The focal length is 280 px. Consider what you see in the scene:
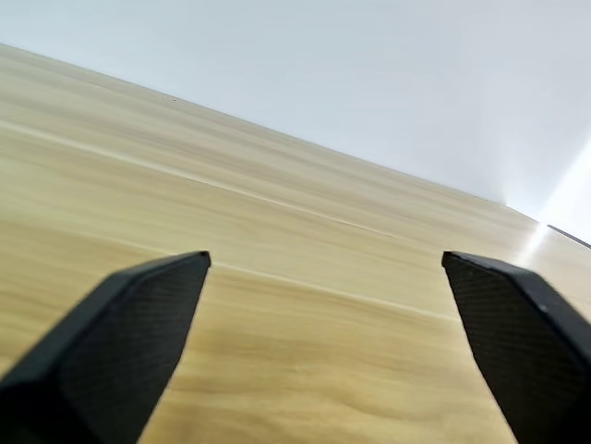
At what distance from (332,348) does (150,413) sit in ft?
0.341

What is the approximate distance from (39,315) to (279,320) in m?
0.109

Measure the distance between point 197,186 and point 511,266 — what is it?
0.252 metres

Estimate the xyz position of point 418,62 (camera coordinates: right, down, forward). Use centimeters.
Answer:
(19.3, -29.0, 46.4)

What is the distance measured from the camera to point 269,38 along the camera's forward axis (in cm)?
42.1

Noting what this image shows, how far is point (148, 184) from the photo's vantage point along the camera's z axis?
9.41 inches

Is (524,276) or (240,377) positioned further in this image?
(240,377)

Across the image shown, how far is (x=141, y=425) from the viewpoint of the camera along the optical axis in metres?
0.060

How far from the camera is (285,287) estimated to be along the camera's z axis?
7.18 inches

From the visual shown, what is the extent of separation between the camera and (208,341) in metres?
0.134

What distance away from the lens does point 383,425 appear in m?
0.125

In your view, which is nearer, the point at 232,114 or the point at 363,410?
the point at 363,410

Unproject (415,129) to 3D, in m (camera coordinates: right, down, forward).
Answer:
(0.212, -0.202, 0.525)

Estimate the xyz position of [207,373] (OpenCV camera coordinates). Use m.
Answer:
(-0.041, 0.059, 0.123)

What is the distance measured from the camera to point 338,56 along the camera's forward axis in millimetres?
444

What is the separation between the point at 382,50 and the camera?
0.448 m

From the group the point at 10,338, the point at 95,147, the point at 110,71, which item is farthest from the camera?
the point at 110,71

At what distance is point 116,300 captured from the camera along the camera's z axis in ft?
0.176

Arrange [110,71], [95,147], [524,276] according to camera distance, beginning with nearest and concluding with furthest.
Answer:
[524,276] < [95,147] < [110,71]

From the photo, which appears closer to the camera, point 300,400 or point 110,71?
point 300,400

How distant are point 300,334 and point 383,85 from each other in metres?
0.471

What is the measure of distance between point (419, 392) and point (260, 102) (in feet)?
1.529

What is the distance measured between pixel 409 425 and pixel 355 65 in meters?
0.490
